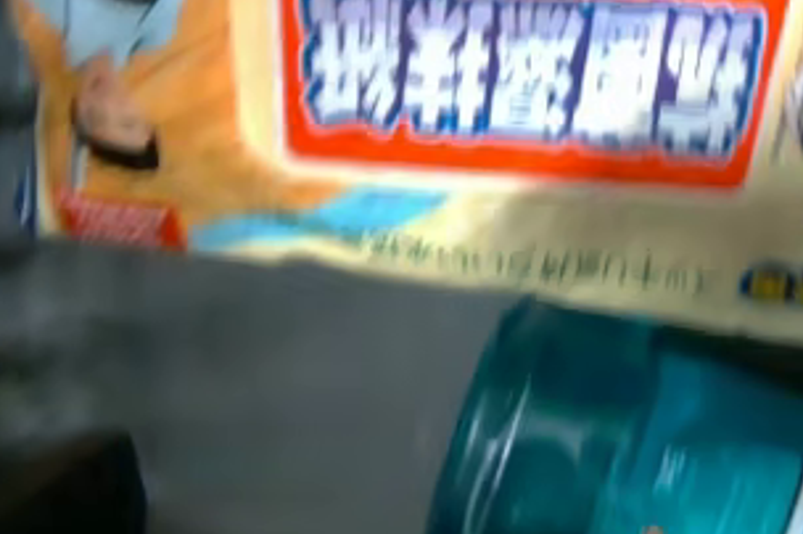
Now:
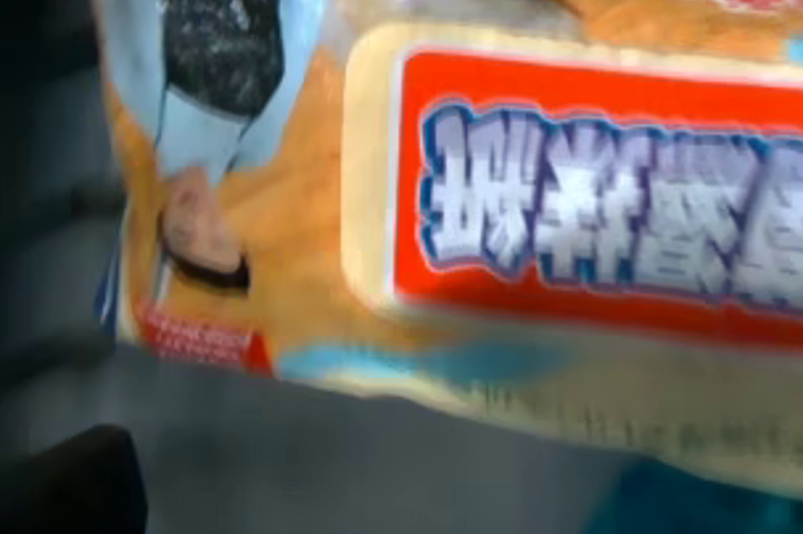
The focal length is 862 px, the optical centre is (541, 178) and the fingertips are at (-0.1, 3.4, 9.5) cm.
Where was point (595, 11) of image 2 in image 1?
out of view
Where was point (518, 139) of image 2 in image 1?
[381, 10]
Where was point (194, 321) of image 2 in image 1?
[110, 204]
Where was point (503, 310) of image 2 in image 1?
[380, 163]
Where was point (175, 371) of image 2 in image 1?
[96, 262]
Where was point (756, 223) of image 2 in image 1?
[586, 75]
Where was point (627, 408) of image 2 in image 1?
[495, 248]
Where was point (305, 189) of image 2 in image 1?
[200, 64]
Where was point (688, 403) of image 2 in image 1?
[545, 238]
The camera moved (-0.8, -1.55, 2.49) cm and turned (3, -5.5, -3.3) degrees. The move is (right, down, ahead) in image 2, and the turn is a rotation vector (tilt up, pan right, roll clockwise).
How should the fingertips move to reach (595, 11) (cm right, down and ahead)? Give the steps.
Match in image 1: out of view, so can't triangulate
Estimated depth ≈ 10.7 cm
Right of the camera = (x − centre x) × depth ÷ focal length = (595 − 541) × 10.7 ÷ 862 = 0.7 cm
Down from the camera = (y − centre y) × depth ÷ focal length = (11 − 178) × 10.7 ÷ 862 = -2.1 cm
From the fingertips = (right, down, depth) − fingertips = (0.7, -2.1, 10.7) − (-0.1, 3.4, 9.5) = (0.8, -5.5, 1.2) cm
Would closing now pinch that exact spot? no
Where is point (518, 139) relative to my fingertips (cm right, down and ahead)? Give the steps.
Match in image 1: (381, 10)
Lens distortion: small
Corrected for the turn = (381, 10) rotated by (-3, 5.5, 3.3) degrees = (475, 52)
Disparity in y = 52 − 139 = -87 px
Pixels from centre = 52 − 178 = -126 px
Depth = (focal length × move down − pixels from centre × move ahead) ÷ disparity = (862 × (-1.55) − (-126) × 2.49) ÷ (-87) = (-1336.1 − (-313.74)) ÷ (-87) = -1022.36 ÷ (-87) = 11.8 cm
Right of the camera = (x − centre x) × depth ÷ focal length = (518 − 541) × 11.8 ÷ 862 = -0.3 cm
Down from the camera = (y − centre y) × depth ÷ focal length = (139 − 178) × 11.8 ÷ 862 = -0.5 cm
From the fingertips = (right, down, depth) − fingertips = (-0.3, -0.5, 11.8) − (-0.1, 3.4, 9.5) = (-0.2, -3.9, 2.3) cm
Would closing now pinch that exact spot? no
